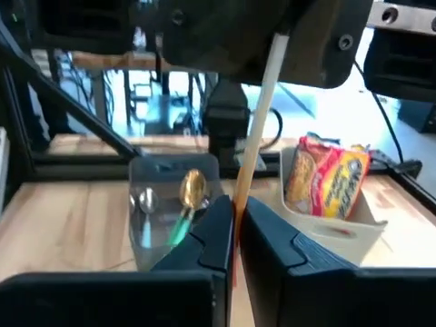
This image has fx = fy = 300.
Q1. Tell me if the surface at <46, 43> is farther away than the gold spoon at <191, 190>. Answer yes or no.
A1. No.

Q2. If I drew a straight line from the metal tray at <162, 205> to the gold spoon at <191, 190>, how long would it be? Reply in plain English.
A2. Going straight from the metal tray at <162, 205> to the gold spoon at <191, 190> covers 6.4 centimetres.

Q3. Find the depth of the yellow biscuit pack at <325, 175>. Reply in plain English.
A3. The range from the camera to the yellow biscuit pack at <325, 175> is 45.9 centimetres.

